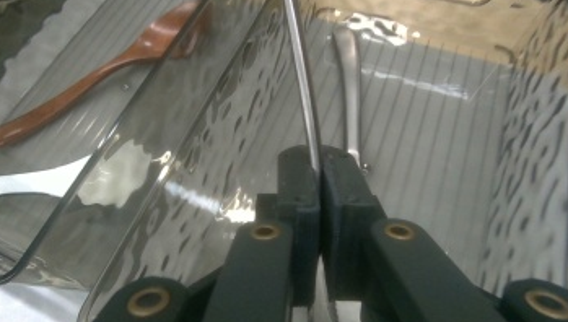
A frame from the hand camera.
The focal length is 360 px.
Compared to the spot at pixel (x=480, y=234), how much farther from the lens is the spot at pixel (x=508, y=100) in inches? 1.3 in.
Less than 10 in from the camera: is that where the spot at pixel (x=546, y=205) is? Yes.
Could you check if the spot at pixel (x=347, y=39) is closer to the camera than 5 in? No.
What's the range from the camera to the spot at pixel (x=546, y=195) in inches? 5.8 in.
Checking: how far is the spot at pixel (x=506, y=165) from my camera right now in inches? 7.9 in.
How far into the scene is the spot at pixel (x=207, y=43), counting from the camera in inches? 8.0 in.
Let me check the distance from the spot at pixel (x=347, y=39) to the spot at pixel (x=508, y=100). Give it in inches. 4.5 in.
